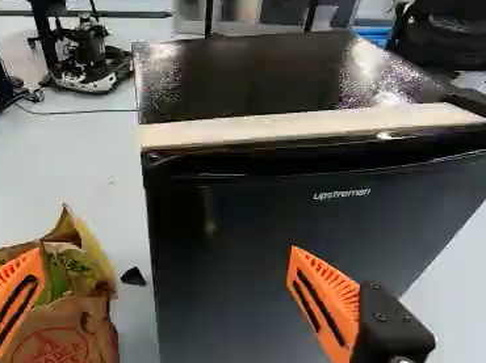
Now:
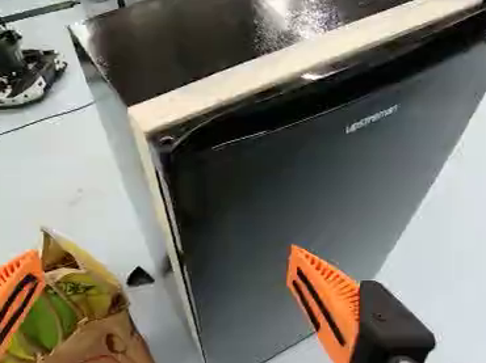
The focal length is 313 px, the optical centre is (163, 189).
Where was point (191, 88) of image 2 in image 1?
[192, 124]
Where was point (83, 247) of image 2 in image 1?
[93, 231]
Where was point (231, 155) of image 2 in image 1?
[208, 185]
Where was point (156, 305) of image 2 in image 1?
[140, 308]
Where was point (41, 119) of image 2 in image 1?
[102, 110]
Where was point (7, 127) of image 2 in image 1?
[71, 108]
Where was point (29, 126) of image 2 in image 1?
[90, 113]
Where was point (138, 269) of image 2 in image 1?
[135, 269]
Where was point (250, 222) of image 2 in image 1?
[218, 248]
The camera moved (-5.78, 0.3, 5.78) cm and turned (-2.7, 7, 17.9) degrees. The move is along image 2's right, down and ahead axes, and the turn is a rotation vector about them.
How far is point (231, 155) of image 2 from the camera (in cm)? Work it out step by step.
Match in image 1: (208, 185)
Lens distortion: small
Corrected for the turn = (208, 185) rotated by (2.7, -7, -17.9) degrees = (164, 163)
Shift in x = 164 - 231 = -67 px
Pixels from centre = 164 - 163 = 1 px
Depth = (focal length * move right - pixels from centre * move ahead) / shift = (313 * (-5.78) - 1 * 5.78) / (-67) = (-1809.14 - 5.78) / (-67) = -1814.92 / (-67) = 27.1 cm
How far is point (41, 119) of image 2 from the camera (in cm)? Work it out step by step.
Match in image 1: (102, 110)
Lens distortion: small
Corrected for the turn = (102, 110) rotated by (2.7, -7, -17.9) degrees = (36, 121)
Shift in x = 36 - 41 = -5 px, too small to triangulate
Depth ≈ 186.0 cm
